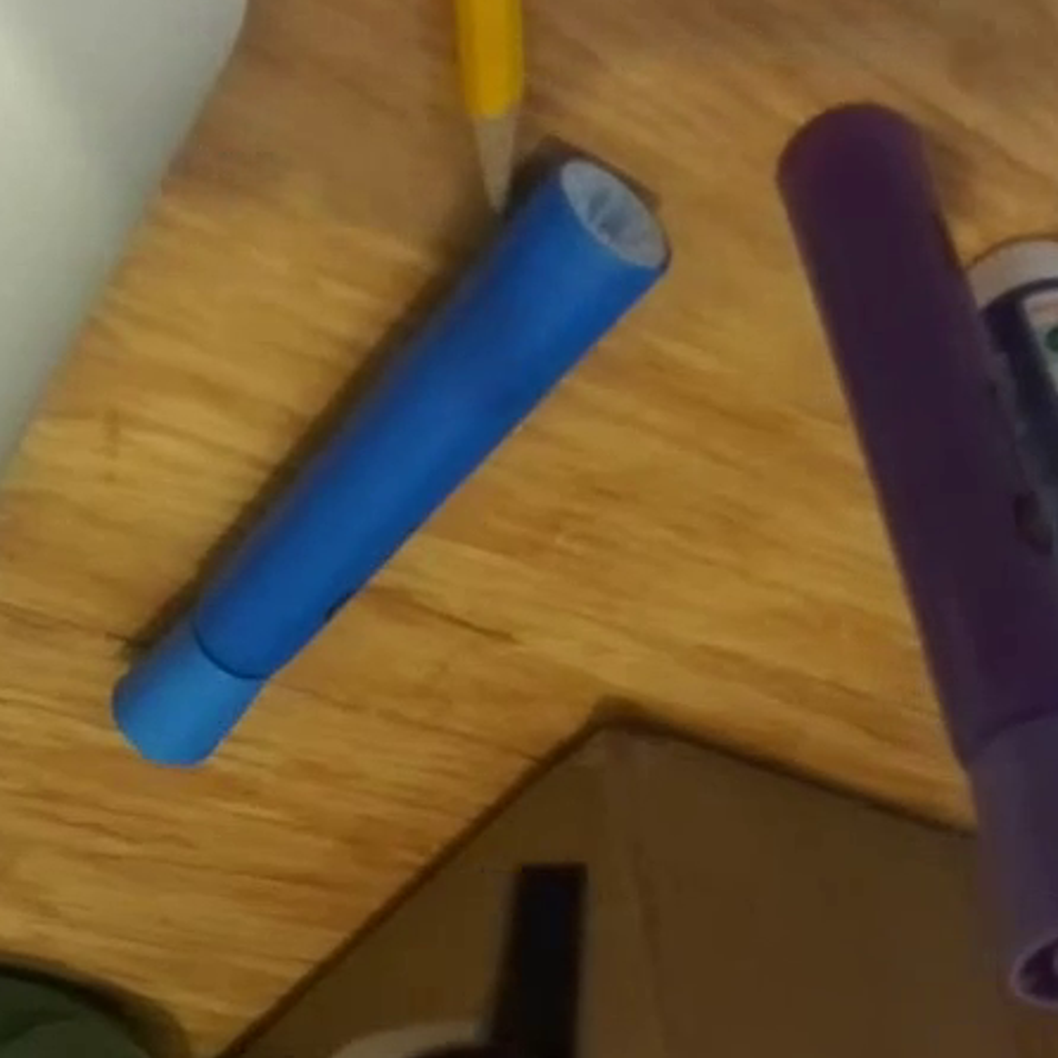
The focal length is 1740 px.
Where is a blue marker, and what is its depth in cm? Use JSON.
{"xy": [568, 269], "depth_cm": 20.9}
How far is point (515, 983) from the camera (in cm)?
13.5
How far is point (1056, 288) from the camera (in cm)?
22.9
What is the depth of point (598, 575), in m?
0.278
